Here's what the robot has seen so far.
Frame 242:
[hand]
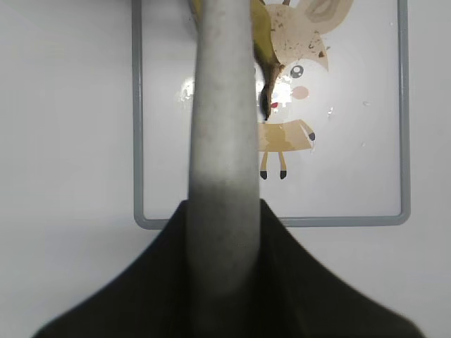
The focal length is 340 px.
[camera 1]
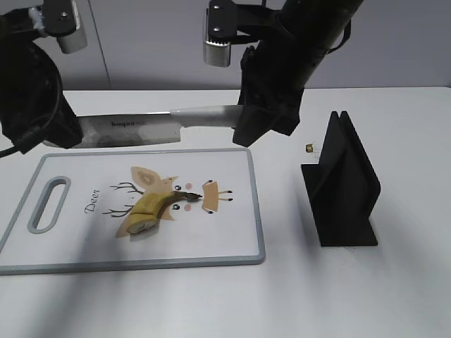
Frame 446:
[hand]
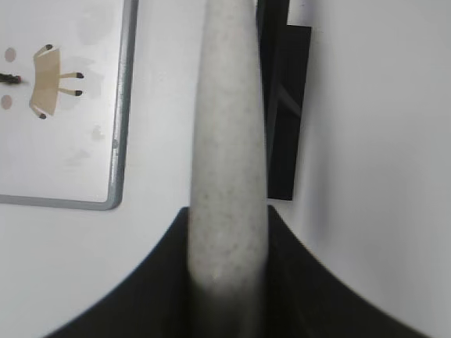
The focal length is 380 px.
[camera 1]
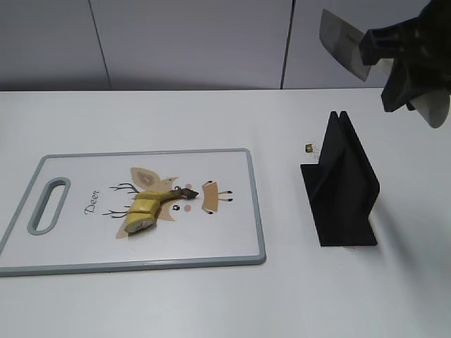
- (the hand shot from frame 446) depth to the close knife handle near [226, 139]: 4 inches
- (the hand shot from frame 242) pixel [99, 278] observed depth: 11 inches
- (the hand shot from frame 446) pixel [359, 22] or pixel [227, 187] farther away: pixel [359, 22]
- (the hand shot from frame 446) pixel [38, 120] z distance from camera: 14 inches
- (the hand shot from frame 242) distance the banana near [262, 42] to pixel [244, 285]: 8 inches
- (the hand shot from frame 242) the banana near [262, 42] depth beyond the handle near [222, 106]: 7 inches
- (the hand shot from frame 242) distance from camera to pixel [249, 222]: 4 inches
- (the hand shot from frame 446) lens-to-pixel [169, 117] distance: 14 inches
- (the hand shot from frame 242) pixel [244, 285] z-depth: 4 inches
